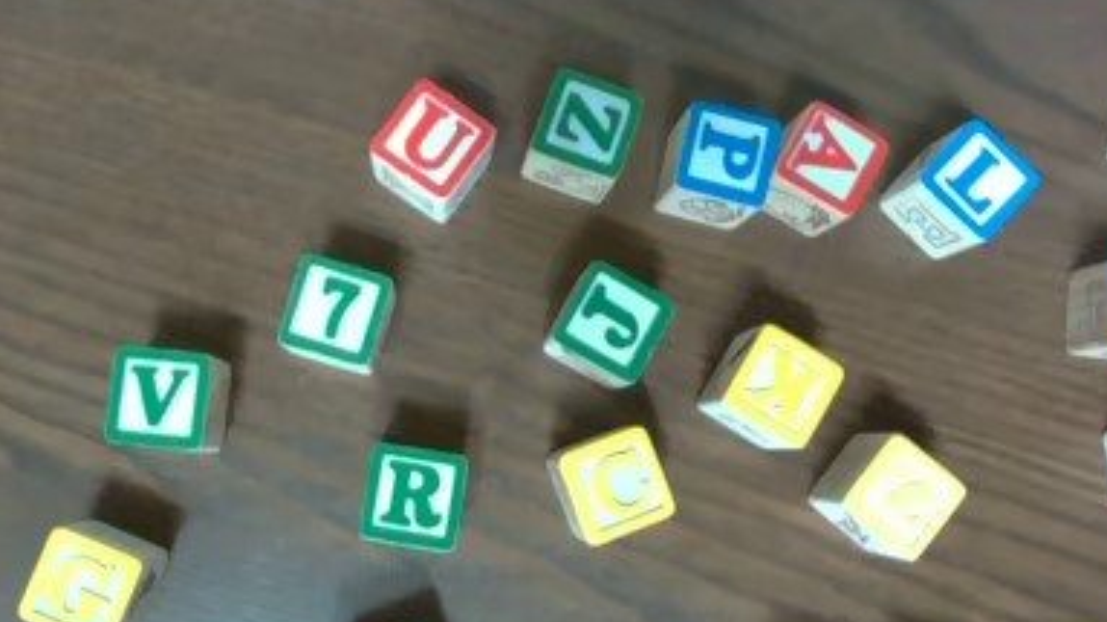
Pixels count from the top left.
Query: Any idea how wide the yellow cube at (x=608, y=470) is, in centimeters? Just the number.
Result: 3
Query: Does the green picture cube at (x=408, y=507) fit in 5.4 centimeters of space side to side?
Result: yes
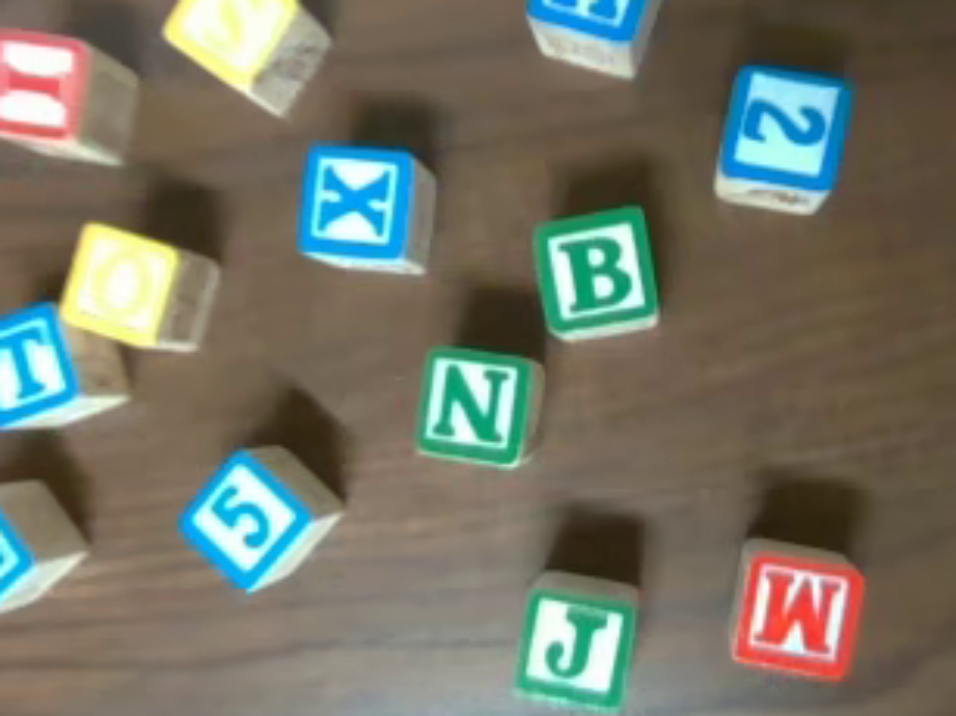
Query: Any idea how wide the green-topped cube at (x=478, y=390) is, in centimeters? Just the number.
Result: 3
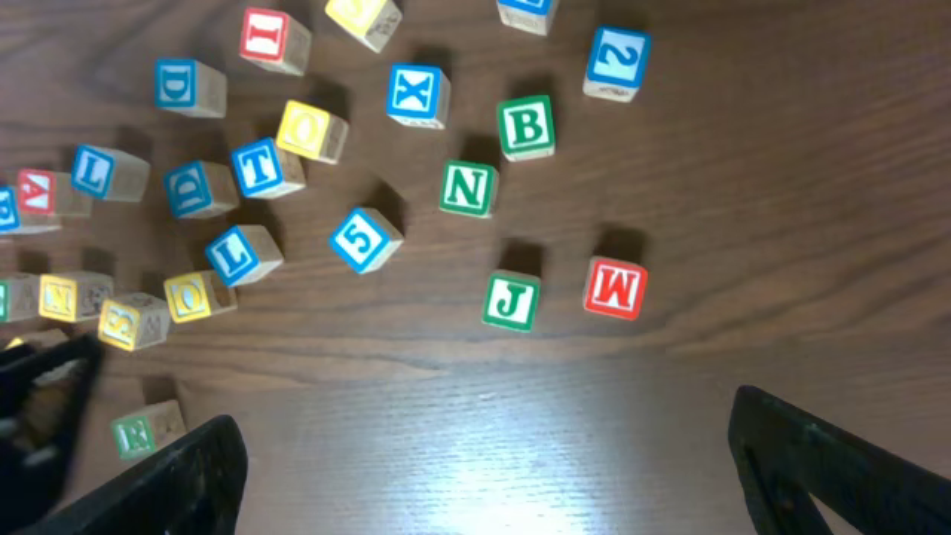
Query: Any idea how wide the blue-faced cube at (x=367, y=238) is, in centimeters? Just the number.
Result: 4
